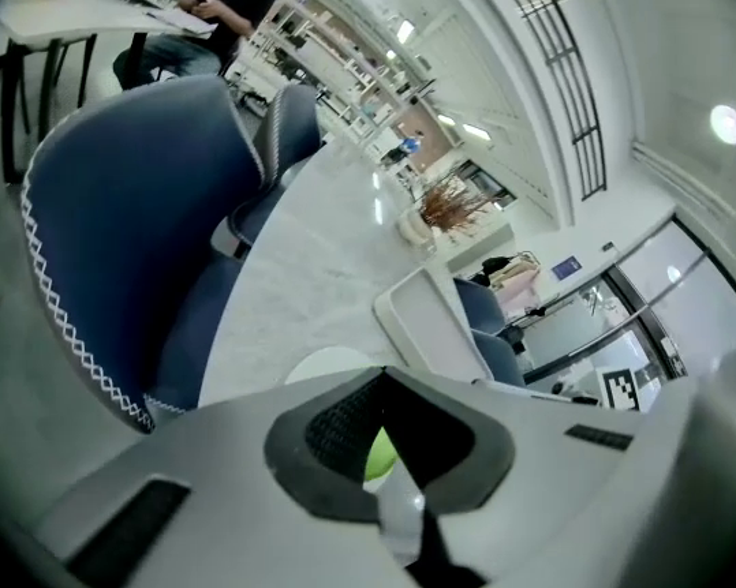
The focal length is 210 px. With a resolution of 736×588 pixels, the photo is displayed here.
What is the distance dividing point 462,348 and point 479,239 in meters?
3.956

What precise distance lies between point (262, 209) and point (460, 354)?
773 millimetres

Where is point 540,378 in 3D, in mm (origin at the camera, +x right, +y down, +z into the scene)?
(2668, 1415, 2590)

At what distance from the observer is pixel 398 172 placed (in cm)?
588.6

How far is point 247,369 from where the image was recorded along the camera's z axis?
0.532 ft

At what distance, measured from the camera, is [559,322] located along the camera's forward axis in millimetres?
2622

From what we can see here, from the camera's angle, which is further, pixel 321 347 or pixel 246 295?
pixel 321 347

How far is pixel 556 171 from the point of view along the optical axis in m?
2.044

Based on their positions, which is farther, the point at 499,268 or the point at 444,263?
the point at 499,268

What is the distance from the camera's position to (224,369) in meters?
0.148

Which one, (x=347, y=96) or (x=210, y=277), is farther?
(x=347, y=96)

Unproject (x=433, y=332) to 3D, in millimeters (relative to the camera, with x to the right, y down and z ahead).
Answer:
(136, 82, 420)

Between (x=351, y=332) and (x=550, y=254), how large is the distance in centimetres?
426.5

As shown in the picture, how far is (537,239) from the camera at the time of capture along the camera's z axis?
3.176 metres

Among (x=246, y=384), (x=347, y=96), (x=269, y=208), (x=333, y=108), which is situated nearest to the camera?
(x=246, y=384)

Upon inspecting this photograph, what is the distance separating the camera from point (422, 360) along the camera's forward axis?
30.5cm

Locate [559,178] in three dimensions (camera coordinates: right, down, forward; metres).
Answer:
(2.914, -1.704, 2.119)

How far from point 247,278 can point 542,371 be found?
12.936 ft

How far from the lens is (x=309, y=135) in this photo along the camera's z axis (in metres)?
0.590

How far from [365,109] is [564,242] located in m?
3.907

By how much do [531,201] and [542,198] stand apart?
1.199 feet

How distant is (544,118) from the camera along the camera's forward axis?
1.484 meters

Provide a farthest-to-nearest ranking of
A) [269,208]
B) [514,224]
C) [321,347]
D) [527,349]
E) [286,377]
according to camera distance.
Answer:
1. [514,224]
2. [527,349]
3. [269,208]
4. [321,347]
5. [286,377]
